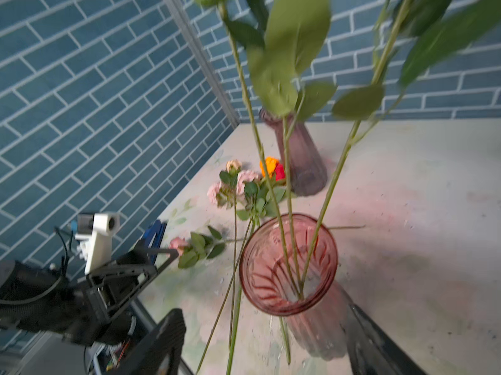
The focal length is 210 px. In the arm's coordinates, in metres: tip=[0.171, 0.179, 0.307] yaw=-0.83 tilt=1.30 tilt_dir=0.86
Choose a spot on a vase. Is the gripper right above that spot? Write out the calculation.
Vase: pixel (307, 167)
Where the gripper would land: below the picture
Gap right in the picture ≈ 0.026 m
Gap up in the picture ≈ 0.354 m
Picture right, in the arm's axes = (cos(yaw), sin(yaw)) = (cos(-0.83), sin(-0.83)) = (0.675, -0.738)
Picture up, in the arm's axes = (-sin(yaw), cos(yaw)) = (0.738, 0.675)
Move = gap right × picture right + gap up × picture up = 0.026 × (0.675, -0.738) + 0.354 × (0.738, 0.675) = (0.279, 0.220) m
New position = tip + move = (0.171, 0.179) + (0.279, 0.220) = (0.450, 0.399) m
Distance to move = √(0.279² + 0.220²) = 0.355 m
Lined up (within 0.02 m)? 0.355 ≥ 0.02, so no
